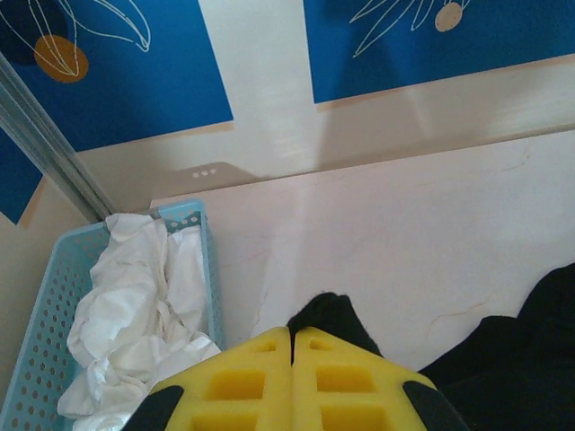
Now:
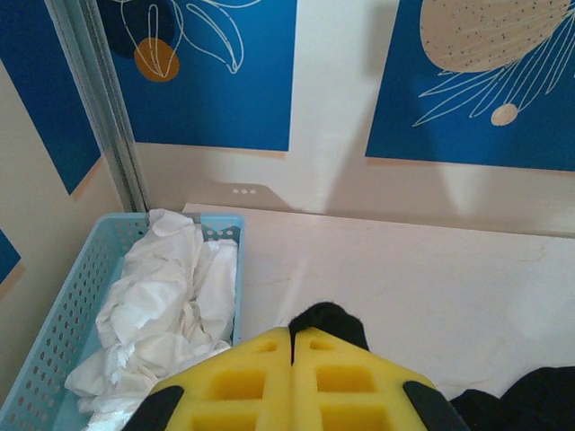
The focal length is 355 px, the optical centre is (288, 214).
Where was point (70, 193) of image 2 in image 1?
[16, 222]
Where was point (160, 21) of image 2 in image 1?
[46, 15]
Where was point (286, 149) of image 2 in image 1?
[230, 118]
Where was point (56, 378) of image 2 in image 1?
[48, 407]
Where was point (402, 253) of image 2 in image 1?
[379, 194]
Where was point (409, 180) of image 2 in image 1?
[368, 117]
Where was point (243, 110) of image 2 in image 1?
[171, 89]
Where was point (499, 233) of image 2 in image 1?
[478, 147]
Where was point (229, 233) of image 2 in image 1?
[194, 219]
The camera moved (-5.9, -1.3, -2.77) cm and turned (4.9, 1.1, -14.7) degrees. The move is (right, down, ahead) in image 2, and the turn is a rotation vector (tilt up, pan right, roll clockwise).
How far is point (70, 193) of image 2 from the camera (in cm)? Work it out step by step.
Same point in image 1: (16, 222)
Lens distortion: small
Corrected for the turn = (16, 222) rotated by (-4.9, -1.1, 14.7) degrees = (9, 181)
Parallax in x = 9 − 70 = -61 px
Pixels from centre = 9 − 288 = -279 px
Depth = (focal length × move right − pixels from centre × move ahead) ÷ parallax = (355 × (-5.9) − (-279) × (-2.77)) ÷ (-61) = (-2094.5 − 772.83) ÷ (-61) = -2867.33 ÷ (-61) = 47.0 cm
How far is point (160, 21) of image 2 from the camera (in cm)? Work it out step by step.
Same point in image 1: (46, 15)
Lens distortion: small
Corrected for the turn = (46, 15) rotated by (-4.9, -1.1, 14.7) degrees = (101, -2)
Parallax in x = 101 − 160 = -59 px
Pixels from centre = 101 − 288 = -187 px
Depth = (focal length × move right − pixels from centre × move ahead) ÷ parallax = (355 × (-5.9) − (-187) × (-2.77)) ÷ (-59) = (-2094.5 − 517.99) ÷ (-59) = -2612.49 ÷ (-59) = 44.3 cm
